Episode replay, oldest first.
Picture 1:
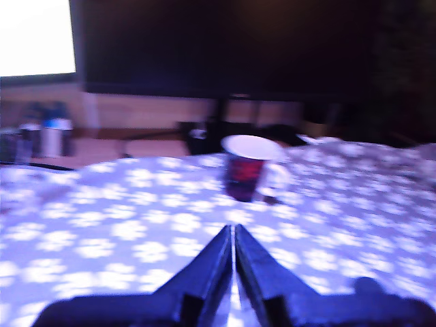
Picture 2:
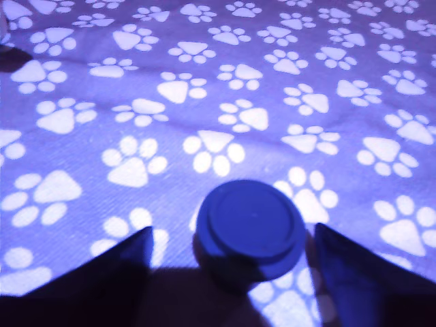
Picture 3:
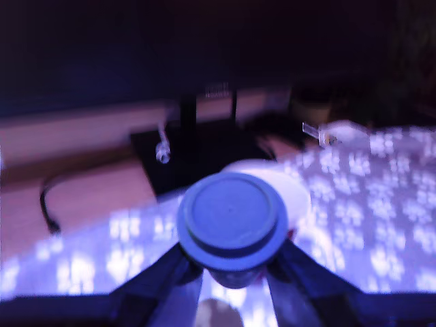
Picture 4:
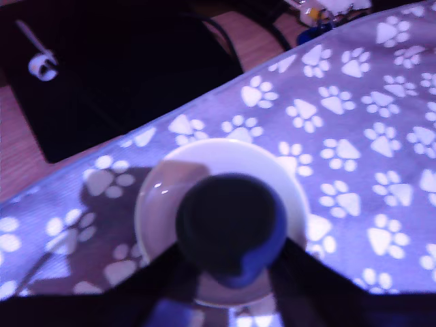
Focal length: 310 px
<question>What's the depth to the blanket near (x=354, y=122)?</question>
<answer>276 millimetres</answer>
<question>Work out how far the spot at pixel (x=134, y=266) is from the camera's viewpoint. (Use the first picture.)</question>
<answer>329 millimetres</answer>
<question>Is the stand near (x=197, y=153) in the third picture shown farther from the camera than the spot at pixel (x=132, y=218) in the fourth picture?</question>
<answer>yes</answer>
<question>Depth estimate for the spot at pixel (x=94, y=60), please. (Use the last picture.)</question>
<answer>264 millimetres</answer>
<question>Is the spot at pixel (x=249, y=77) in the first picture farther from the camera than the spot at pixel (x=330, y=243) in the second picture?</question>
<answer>yes</answer>
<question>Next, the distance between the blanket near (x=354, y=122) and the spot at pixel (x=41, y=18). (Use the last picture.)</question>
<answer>297 millimetres</answer>
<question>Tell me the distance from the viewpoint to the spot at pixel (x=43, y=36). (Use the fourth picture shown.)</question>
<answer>269 millimetres</answer>
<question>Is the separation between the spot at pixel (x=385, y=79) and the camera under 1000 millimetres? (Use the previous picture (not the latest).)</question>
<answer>yes</answer>
